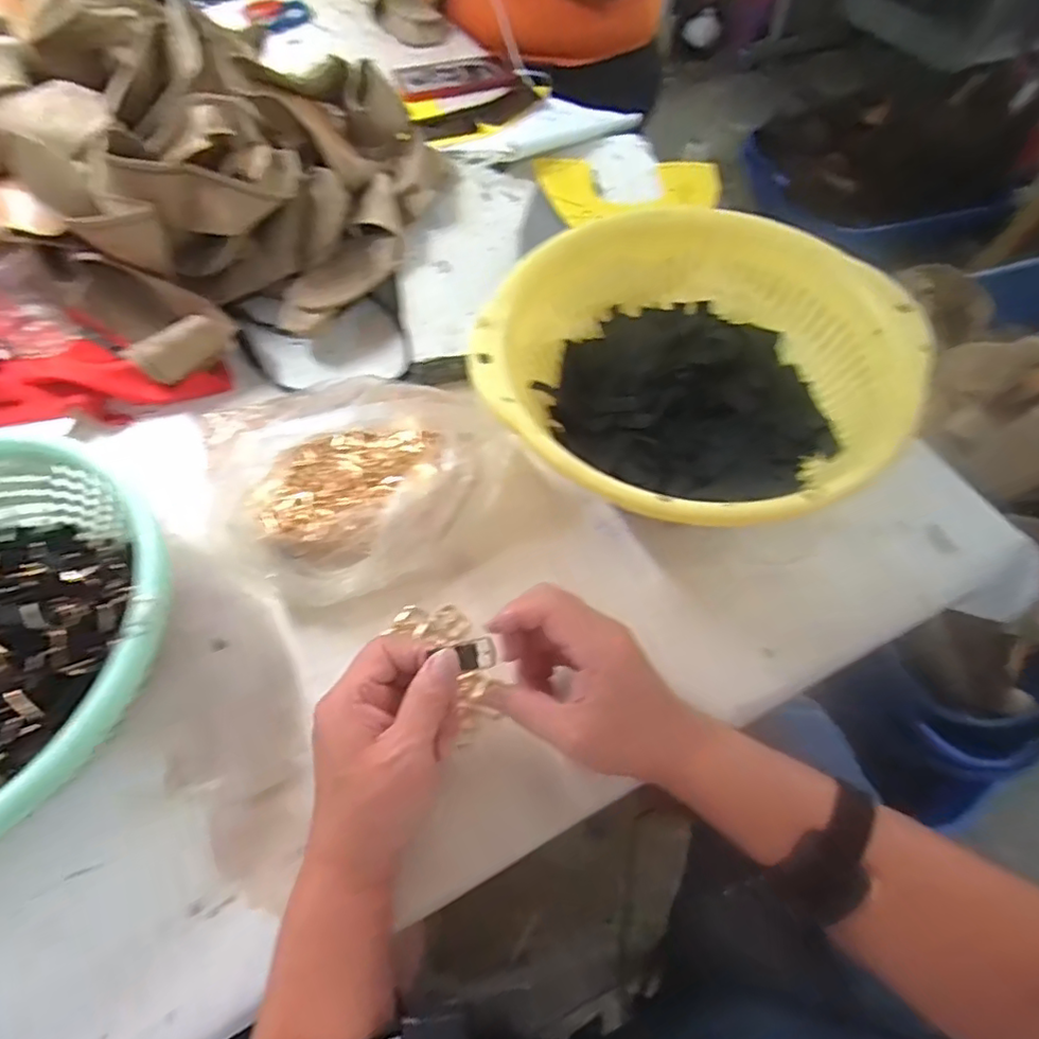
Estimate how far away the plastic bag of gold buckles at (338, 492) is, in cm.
47.9
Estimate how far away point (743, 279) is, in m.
0.410
